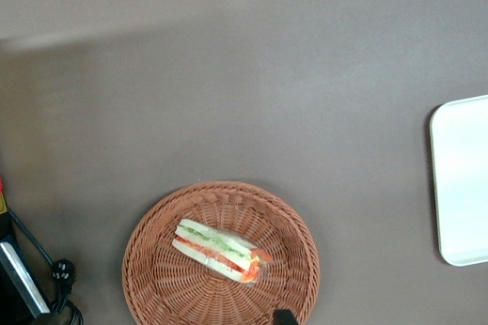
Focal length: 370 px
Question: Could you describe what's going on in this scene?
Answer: A round brown wicker basket holding a sandwich sits on a plain grey surface. A white object with rounded corners is partly visible at the right edge, and a dark object with a black cable is at the left edge.

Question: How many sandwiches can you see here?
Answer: There is one sandwich.

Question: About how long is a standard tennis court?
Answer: About 23.8 metres

Question: Is the sandwich at pixel column 220, row 249 more than 80 millimetres in width? (Y/N)
Answer: N

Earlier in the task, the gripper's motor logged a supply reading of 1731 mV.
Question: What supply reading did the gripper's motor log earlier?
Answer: The gripper's motor logged a supply reading of 1731 mV.

